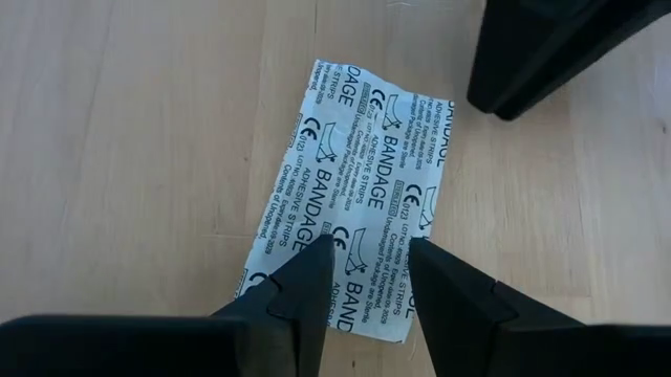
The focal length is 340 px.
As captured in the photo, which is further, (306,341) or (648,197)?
(648,197)

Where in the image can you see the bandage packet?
[356,226]

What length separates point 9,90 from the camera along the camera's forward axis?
0.251ft

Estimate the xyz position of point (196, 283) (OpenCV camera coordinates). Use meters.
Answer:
(-0.034, 0.022, 0.080)

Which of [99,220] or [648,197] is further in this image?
[648,197]

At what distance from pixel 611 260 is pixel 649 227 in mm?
25

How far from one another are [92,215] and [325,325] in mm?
62

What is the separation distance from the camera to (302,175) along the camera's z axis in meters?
0.09

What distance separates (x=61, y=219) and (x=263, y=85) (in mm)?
56

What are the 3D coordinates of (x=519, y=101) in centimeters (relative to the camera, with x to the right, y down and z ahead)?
(6.2, -3.1, 11.6)

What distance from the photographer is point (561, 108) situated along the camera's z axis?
0.425 feet

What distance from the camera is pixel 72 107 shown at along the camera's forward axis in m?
0.08

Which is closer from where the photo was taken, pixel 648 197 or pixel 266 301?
pixel 266 301

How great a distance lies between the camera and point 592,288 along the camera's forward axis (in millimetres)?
120

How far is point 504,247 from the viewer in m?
0.11

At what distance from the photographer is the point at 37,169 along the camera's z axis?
73 millimetres

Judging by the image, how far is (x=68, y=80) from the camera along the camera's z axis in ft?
0.27

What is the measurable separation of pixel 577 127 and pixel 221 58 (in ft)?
0.43
